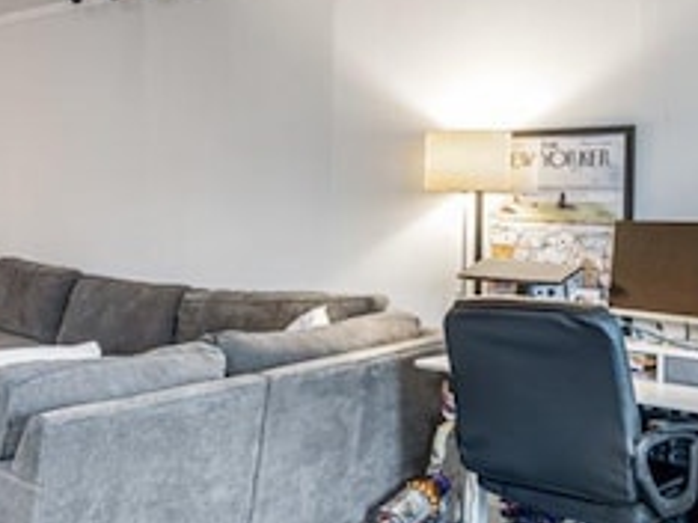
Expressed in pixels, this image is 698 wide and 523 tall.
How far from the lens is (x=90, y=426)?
2.23 metres

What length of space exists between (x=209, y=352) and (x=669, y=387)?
146cm

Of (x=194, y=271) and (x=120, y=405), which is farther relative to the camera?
(x=194, y=271)

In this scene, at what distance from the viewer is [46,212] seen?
5643mm

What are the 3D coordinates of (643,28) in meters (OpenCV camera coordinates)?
(1.04, -0.88, 3.76)

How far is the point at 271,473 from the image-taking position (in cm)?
297

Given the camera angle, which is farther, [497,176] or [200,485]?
[497,176]

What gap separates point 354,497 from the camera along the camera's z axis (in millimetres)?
3449

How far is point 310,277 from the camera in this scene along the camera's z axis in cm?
457

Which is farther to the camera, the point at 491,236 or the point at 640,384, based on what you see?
the point at 491,236

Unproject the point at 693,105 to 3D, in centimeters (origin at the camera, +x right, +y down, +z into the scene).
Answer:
(117, -57, 368)

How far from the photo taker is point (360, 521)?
3508 mm

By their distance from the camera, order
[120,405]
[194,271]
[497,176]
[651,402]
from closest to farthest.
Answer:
1. [120,405]
2. [651,402]
3. [497,176]
4. [194,271]

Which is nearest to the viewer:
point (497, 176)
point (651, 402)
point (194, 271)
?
point (651, 402)

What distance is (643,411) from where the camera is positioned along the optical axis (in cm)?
332

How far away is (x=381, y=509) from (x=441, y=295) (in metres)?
1.10

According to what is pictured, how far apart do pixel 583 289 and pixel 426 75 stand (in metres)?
1.12

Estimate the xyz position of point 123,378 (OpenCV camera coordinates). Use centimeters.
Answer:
(-63, 33, 251)

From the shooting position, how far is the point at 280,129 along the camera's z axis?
4.63 metres

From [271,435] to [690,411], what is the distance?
1200 millimetres

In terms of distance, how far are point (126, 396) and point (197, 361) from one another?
34 centimetres

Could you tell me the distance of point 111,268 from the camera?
211 inches

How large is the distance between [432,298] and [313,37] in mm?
1373
